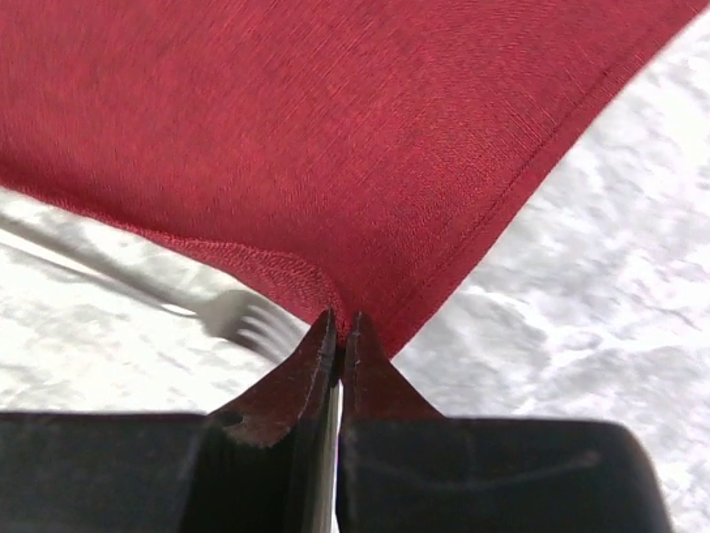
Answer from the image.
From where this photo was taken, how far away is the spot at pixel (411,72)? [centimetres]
16.0 centimetres

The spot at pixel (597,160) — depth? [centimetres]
21.1 centimetres

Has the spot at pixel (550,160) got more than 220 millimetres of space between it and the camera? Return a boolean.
false

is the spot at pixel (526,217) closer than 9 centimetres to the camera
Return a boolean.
false

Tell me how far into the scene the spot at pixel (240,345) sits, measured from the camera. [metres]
0.214 metres

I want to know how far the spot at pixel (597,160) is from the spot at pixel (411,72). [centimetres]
9.9 centimetres

